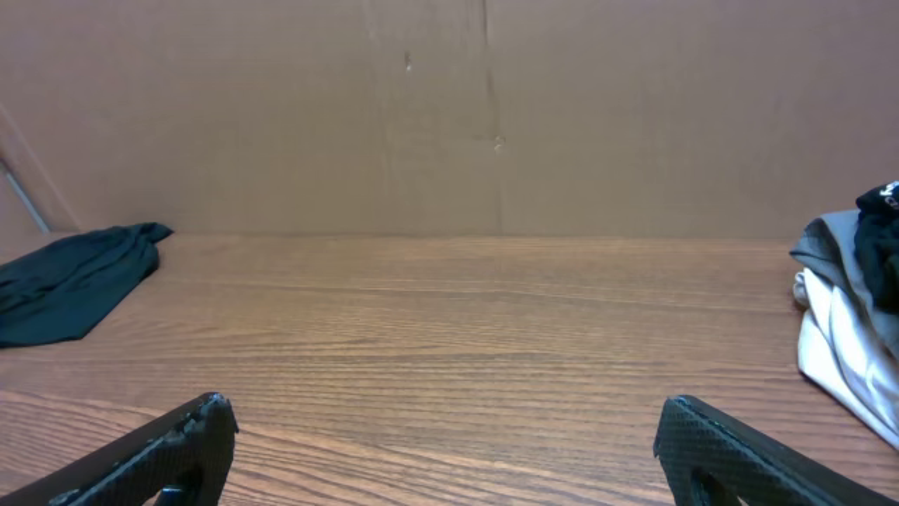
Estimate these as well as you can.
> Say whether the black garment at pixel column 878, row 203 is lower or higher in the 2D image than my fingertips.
Higher
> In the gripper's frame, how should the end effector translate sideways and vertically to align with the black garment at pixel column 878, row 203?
Right by 12.8 inches; down by 1.5 inches
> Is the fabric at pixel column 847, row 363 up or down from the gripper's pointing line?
Down
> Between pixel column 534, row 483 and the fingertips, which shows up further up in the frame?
The fingertips
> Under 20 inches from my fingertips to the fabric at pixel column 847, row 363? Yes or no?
Yes
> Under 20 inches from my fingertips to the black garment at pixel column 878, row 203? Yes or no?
Yes
